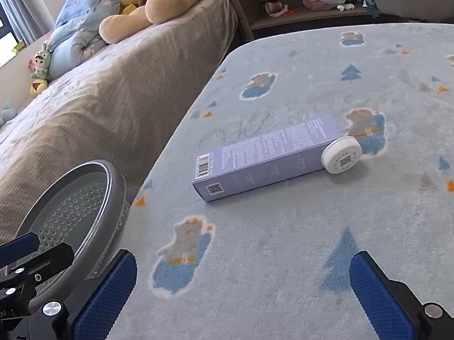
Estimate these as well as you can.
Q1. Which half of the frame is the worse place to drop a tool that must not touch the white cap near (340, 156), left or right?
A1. Right

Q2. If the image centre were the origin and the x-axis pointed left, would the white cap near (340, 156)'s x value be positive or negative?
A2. Negative

